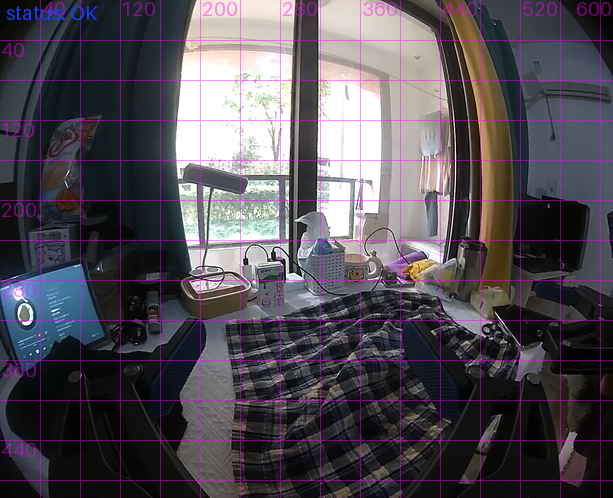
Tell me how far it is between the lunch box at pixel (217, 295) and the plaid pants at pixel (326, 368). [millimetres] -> 298
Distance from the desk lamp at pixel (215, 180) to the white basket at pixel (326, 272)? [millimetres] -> 368
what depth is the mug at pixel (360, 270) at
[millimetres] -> 674
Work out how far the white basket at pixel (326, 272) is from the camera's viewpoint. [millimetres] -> 631
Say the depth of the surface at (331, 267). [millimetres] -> 632
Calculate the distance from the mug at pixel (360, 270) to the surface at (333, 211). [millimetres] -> 1890
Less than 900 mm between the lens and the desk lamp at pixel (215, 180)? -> Yes.
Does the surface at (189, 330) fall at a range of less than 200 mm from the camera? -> Yes.
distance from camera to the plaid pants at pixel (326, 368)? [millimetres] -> 355
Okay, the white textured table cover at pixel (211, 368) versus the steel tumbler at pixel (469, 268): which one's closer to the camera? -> white textured table cover
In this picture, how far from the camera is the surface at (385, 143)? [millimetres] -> 2187
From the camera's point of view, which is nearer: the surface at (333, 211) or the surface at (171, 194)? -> surface at (171, 194)
